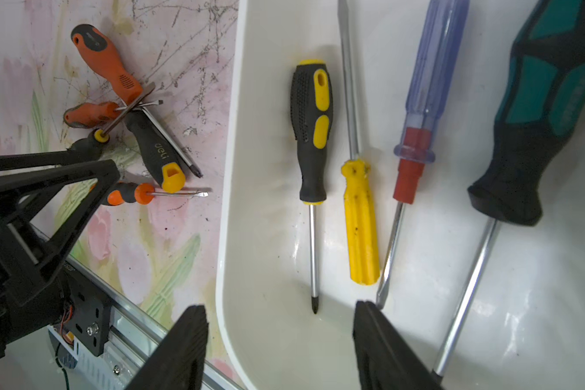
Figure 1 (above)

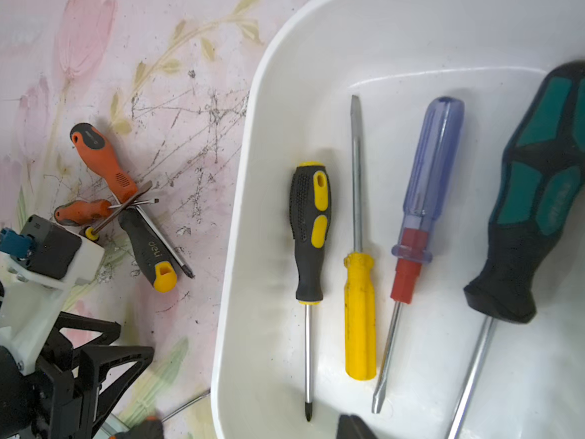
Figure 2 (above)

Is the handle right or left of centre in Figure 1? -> Right.
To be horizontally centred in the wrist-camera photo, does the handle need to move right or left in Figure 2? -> Left.
